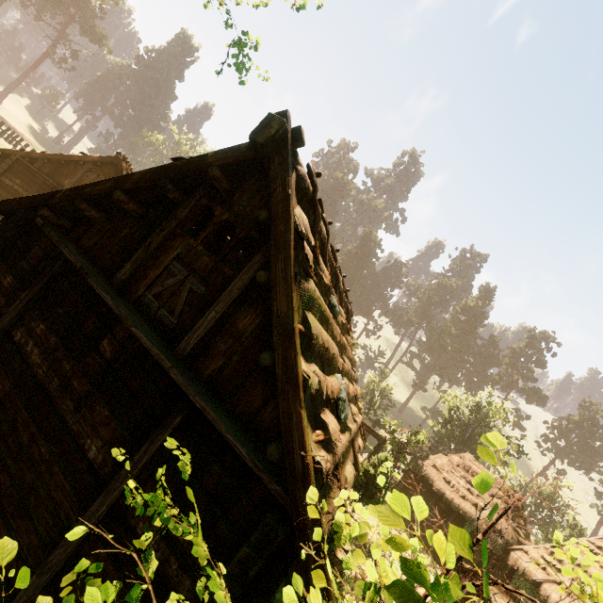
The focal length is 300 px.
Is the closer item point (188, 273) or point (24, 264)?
point (188, 273)

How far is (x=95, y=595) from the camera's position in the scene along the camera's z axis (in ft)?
3.67

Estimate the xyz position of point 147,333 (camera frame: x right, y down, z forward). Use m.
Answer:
(-2.50, 0.51, 4.89)

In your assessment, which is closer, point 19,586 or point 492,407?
point 19,586

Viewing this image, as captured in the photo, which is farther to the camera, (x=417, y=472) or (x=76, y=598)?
(x=417, y=472)

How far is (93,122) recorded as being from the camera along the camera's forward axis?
71938mm

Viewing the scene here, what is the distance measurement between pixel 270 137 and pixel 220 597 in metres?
5.32

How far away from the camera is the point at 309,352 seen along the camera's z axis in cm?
488

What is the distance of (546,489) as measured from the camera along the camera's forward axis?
36094 millimetres

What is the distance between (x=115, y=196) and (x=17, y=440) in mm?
4461

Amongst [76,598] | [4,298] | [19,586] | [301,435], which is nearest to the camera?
[19,586]

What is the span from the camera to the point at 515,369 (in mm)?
57406

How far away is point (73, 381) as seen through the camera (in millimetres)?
4938

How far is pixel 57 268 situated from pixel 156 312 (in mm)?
2157

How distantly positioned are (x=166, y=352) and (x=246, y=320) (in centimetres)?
133

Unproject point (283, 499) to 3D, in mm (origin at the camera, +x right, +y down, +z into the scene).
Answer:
(-218, 2354, 3578)

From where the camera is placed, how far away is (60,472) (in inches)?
179

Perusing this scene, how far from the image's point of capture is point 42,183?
19.6 m

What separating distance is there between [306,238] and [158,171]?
121 inches

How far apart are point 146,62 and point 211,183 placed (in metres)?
92.2

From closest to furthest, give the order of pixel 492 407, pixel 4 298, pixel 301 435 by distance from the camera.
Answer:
pixel 301 435
pixel 4 298
pixel 492 407

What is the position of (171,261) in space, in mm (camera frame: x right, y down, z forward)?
(-2451, -757, 5703)

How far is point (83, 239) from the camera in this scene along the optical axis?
20.9 feet
